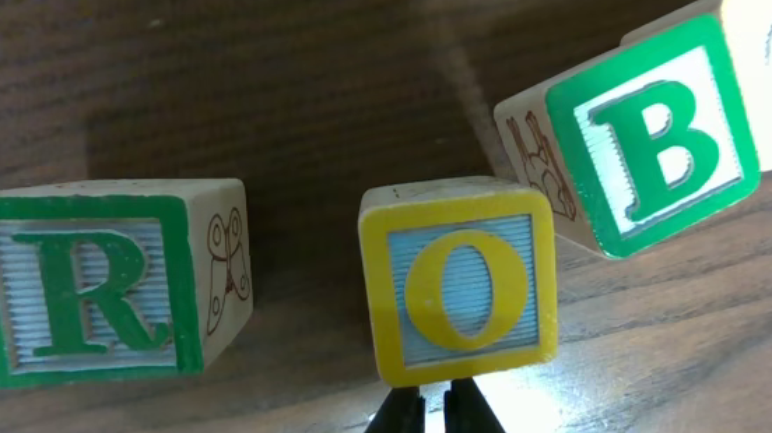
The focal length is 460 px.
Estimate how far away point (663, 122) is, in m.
0.070
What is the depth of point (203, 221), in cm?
6.9
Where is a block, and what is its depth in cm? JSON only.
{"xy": [458, 236], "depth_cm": 6.9}
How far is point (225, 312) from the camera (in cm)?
7.9
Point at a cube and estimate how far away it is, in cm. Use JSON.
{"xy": [628, 141], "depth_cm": 7.0}
